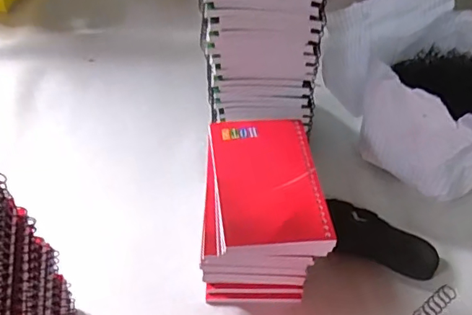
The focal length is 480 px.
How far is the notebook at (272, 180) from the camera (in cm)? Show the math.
Edge pixels: (275, 119), (275, 255)
True size ~ 10.6 cm
Size in the image = 255 - 119 = 136 px
Depth = focal length * true size / size in the image = 480 * 10.6 / 136 = 37.4 cm
